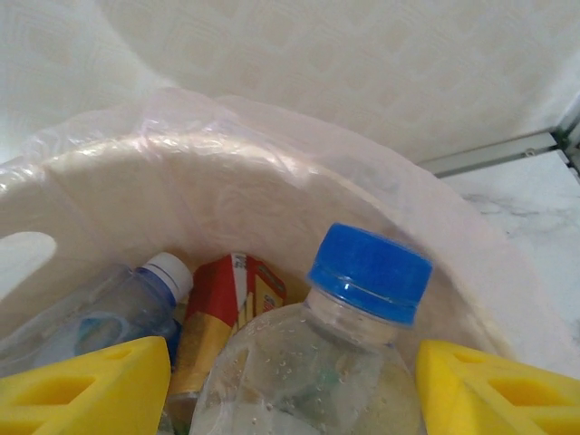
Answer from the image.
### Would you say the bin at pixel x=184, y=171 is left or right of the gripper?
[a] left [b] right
[a] left

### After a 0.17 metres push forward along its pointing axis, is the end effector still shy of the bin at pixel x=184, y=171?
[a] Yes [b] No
[b] No

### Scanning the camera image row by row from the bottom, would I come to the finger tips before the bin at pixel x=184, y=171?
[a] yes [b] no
[a] yes

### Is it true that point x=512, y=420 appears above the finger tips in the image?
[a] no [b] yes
[a] no

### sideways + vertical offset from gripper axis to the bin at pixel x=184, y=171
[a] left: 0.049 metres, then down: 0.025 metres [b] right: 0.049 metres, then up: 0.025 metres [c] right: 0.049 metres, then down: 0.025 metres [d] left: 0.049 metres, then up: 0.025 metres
[d] left: 0.049 metres, then up: 0.025 metres

